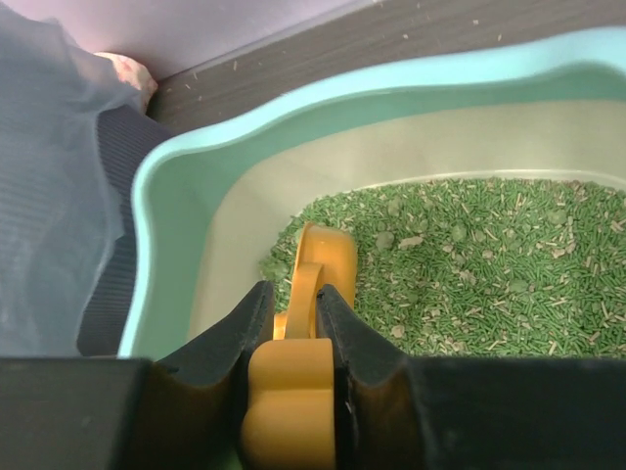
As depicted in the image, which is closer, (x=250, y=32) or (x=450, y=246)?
(x=450, y=246)

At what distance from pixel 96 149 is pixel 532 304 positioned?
11.85 inches

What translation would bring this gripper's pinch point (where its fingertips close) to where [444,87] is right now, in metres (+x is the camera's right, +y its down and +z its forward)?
(0.060, -0.079, 0.023)

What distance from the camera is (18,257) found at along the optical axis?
23.0 centimetres

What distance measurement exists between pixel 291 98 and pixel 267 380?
6.28 inches

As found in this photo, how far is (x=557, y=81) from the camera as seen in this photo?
0.148 metres

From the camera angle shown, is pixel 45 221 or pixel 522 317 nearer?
pixel 45 221

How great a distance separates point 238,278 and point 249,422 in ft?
0.939

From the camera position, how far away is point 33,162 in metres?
0.241

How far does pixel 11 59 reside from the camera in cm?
25.8

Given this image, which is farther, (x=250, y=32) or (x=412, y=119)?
(x=250, y=32)

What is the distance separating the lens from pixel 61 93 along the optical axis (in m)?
0.283

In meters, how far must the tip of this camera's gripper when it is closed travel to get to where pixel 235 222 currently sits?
0.203

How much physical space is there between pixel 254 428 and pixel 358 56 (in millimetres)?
388

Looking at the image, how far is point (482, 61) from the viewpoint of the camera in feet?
0.533

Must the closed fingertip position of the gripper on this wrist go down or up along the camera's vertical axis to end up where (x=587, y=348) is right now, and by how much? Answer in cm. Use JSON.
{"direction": "down", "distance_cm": 4.5}

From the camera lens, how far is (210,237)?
1.083 feet

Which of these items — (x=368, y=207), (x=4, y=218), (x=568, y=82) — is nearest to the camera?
(x=568, y=82)

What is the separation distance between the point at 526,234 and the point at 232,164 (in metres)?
0.200

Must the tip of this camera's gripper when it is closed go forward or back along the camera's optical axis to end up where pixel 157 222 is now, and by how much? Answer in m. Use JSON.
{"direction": "forward", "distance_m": 0.112}

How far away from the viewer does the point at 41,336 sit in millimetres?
259

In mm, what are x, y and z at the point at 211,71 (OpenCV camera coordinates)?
(-126, -203, 525)

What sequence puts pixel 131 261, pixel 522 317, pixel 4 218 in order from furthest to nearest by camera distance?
pixel 131 261 → pixel 522 317 → pixel 4 218

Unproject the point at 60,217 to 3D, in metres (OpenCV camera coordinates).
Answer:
(-0.150, -0.010, 0.246)

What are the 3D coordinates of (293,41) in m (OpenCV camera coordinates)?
(-0.021, -0.209, 0.459)

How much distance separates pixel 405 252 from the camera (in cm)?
31.2

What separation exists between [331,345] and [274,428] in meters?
0.020
